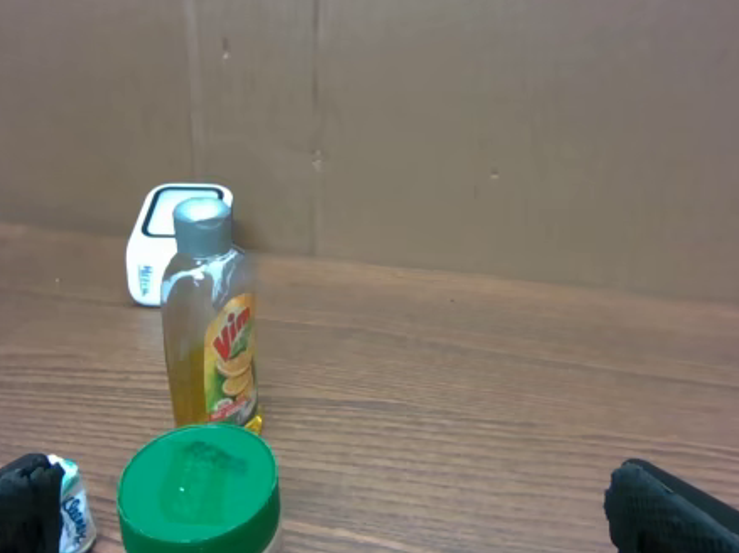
- camera frame (x right, y up, z backward): where is the green-lidded jar relative to the fingertip point, in mm?
= (-60, -50, -122)
- Starting at the gripper's fingertips, how far do you go along each camera axis (x right, y up, z backward) to get to the bottle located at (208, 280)? Answer in mm as x, y, z.
= (-76, 37, -204)
